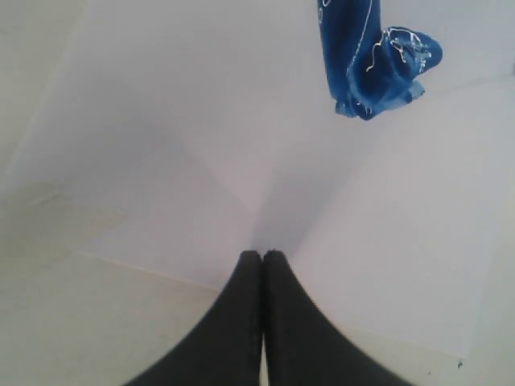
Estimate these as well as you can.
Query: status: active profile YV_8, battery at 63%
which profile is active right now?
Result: profile YV_8
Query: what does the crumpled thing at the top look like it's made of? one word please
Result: fabric
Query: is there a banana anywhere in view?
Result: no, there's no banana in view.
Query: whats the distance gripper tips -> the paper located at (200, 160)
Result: 0.041 m
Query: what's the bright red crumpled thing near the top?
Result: it's blue, not red
